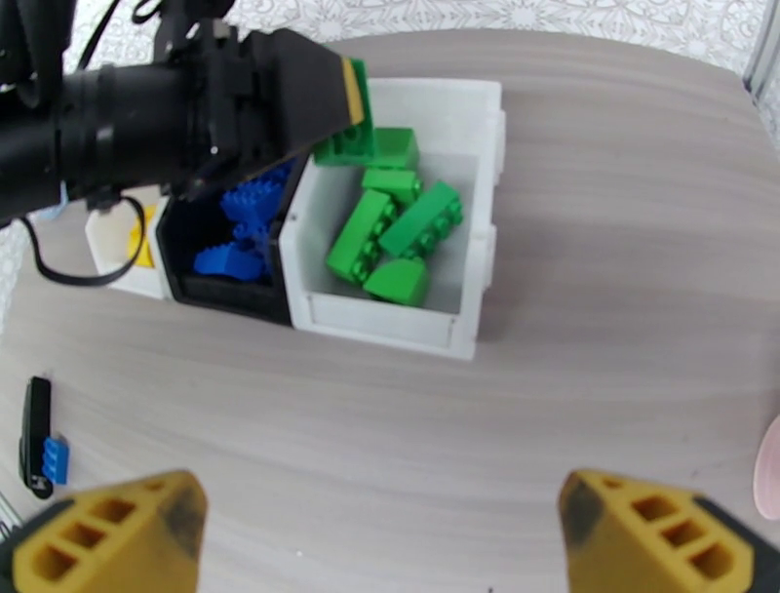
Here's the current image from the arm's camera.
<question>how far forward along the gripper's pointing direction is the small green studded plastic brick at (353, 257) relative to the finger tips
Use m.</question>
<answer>0.195 metres</answer>
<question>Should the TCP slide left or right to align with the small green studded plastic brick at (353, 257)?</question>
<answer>left</answer>
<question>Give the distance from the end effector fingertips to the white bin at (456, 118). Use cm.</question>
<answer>26.7 centimetres</answer>
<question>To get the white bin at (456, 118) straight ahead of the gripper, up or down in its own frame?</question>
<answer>up</answer>
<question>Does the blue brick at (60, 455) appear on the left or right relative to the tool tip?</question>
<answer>left</answer>
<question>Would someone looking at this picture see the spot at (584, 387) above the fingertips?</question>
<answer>yes</answer>
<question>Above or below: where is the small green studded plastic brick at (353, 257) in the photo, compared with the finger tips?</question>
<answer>above</answer>
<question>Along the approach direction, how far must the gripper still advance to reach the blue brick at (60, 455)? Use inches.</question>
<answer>5.4 inches</answer>
